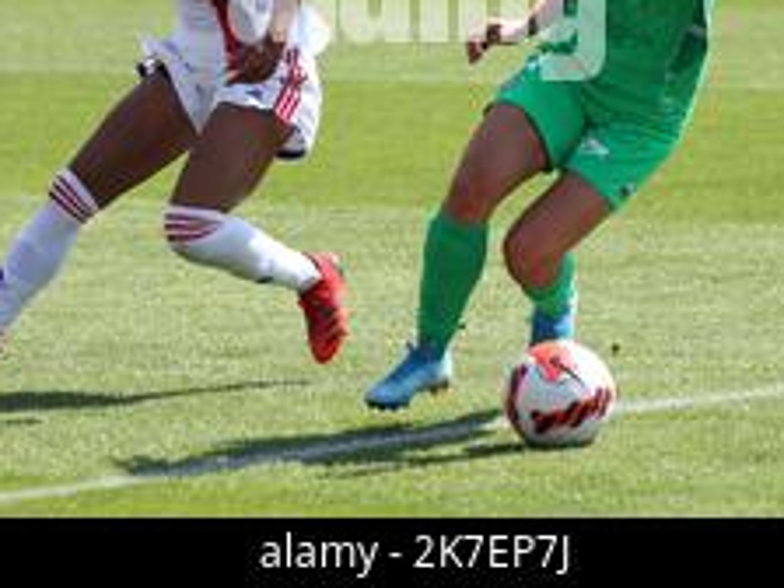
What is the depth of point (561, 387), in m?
9.035
